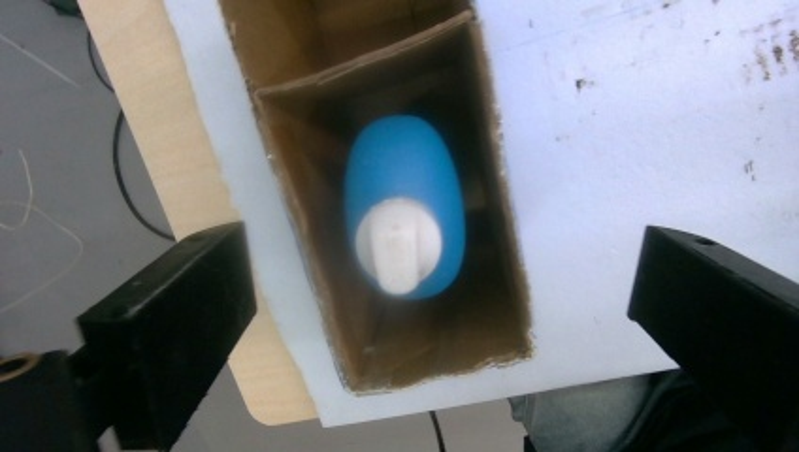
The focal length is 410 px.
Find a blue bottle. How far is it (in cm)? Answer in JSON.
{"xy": [404, 200], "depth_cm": 15.4}
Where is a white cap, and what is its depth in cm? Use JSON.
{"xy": [398, 236], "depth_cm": 14.4}
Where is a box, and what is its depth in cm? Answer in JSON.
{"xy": [330, 76], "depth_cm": 16.9}
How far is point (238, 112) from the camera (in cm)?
34.8
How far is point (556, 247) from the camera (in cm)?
34.2
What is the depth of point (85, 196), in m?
1.122
